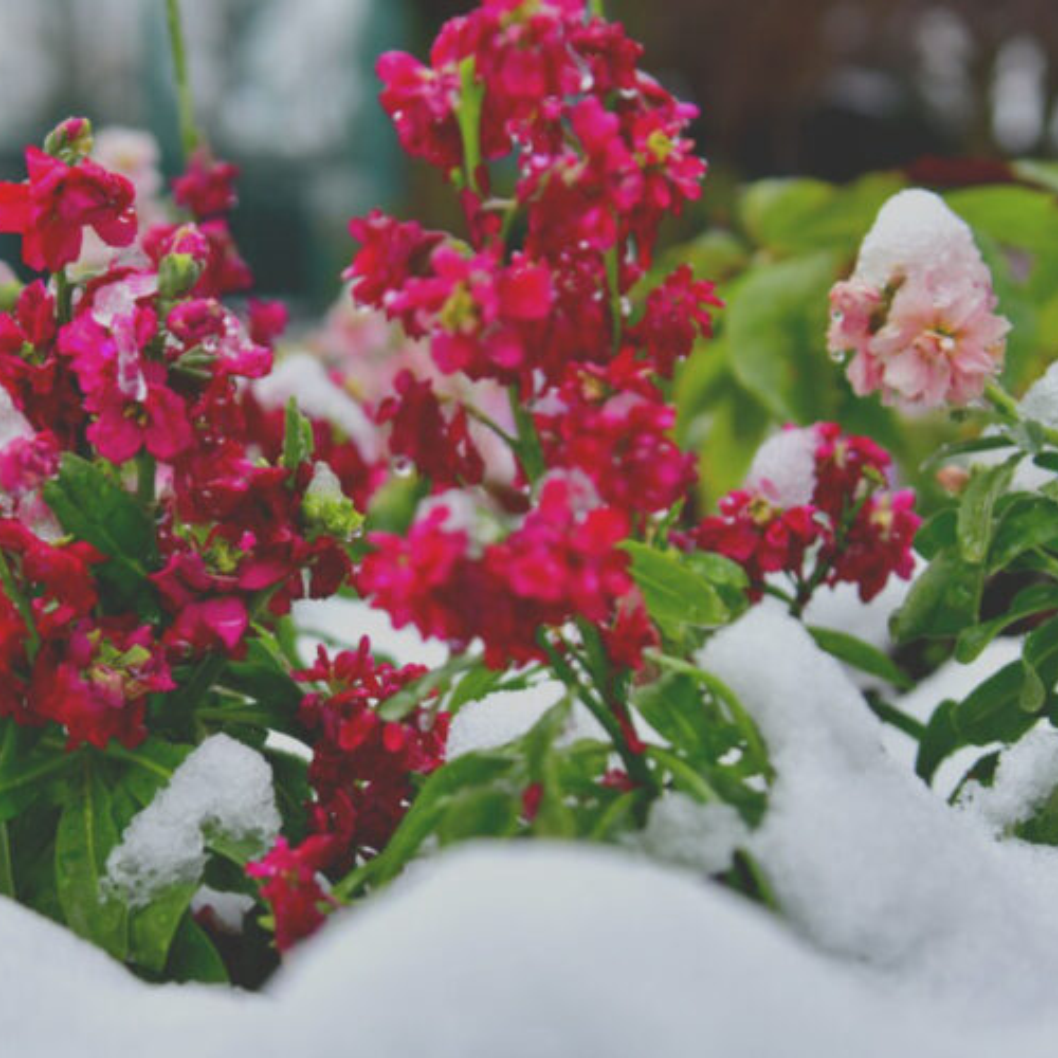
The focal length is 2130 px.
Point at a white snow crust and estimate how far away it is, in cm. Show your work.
Pixel: (193, 815)
Endpoints: (115, 885), (265, 760)
Size in the image = sqrt((265 - 115)^2 + (885 - 760)^2) = 195 px
Physical size: about 5.3 cm
Depth = focal length * physical size / size in the image = 2130 * 5.3 / 195 = 57.9 cm
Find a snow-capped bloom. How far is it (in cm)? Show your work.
Pixel: (919, 309)
Endpoints: (910, 189), (925, 409)
Size in the image = sqrt((925 - 910)^2 + (409 - 189)^2) = 221 px
Physical size: about 6.0 cm
Depth = focal length * physical size / size in the image = 2130 * 6.0 / 221 = 57.8 cm
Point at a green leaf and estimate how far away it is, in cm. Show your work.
Pixel: (89, 864)
Endpoints: (81, 764), (100, 946)
Size in the image = sqrt((100 - 81)^2 + (946 - 764)^2) = 183 px
Physical size: about 5.0 cm
Depth = focal length * physical size / size in the image = 2130 * 5.0 / 183 = 58.2 cm
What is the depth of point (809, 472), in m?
0.638
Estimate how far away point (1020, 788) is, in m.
0.623
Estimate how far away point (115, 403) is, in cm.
55.9
